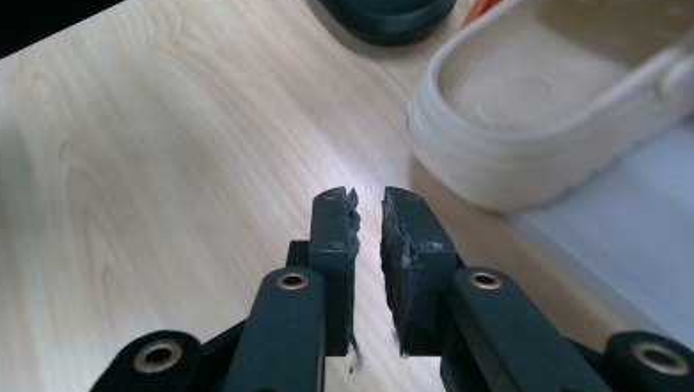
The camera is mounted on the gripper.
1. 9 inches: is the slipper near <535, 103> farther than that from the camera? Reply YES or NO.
NO
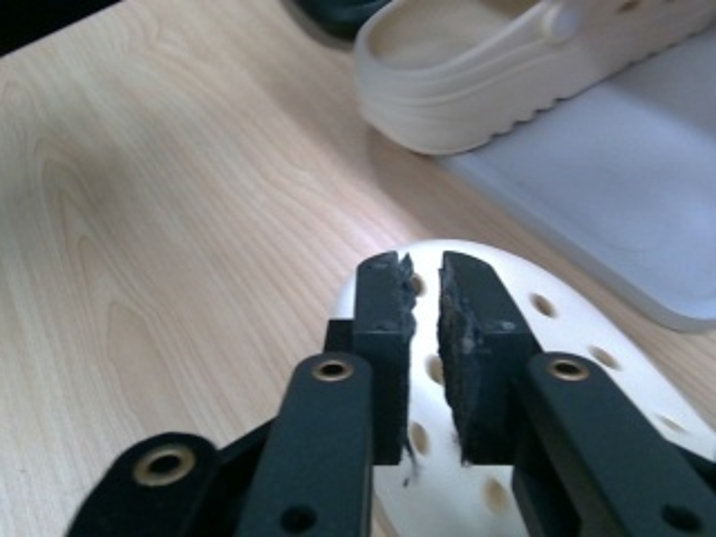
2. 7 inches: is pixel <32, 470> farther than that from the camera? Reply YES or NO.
YES
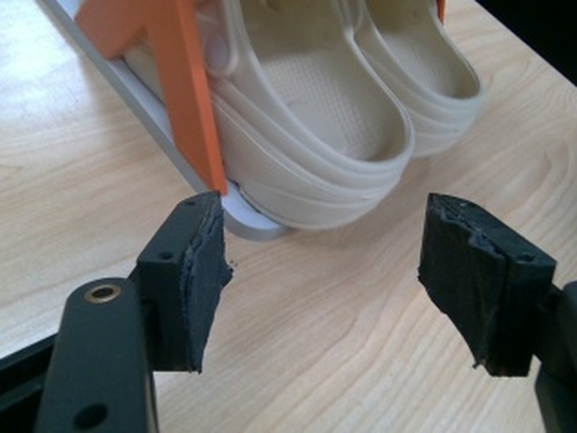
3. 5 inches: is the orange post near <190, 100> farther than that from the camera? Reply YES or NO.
YES
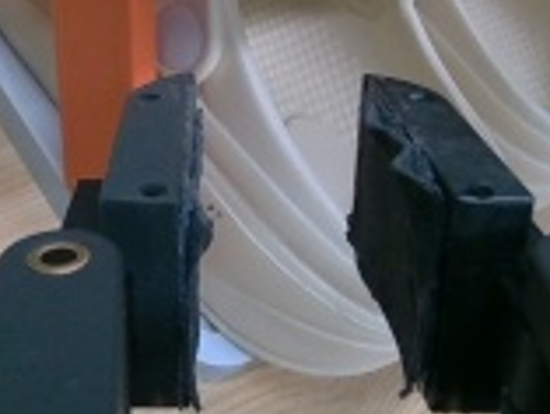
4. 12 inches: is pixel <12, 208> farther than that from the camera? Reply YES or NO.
NO
